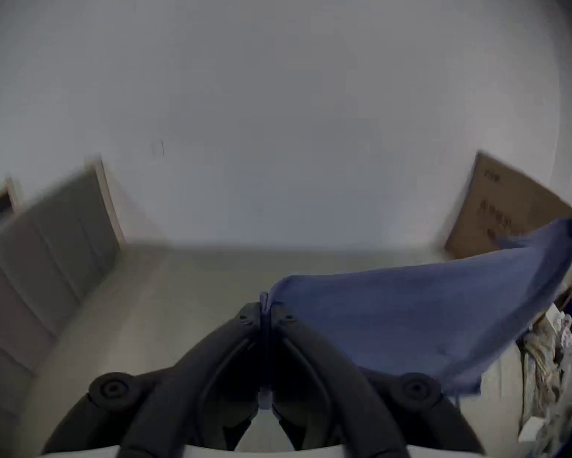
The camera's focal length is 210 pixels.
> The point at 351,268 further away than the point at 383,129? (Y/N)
Y
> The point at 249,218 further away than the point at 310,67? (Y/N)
Y
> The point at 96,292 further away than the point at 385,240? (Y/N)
N
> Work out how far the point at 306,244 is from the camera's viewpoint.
78.6 cm
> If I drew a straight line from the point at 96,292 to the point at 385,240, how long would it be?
106.9 cm
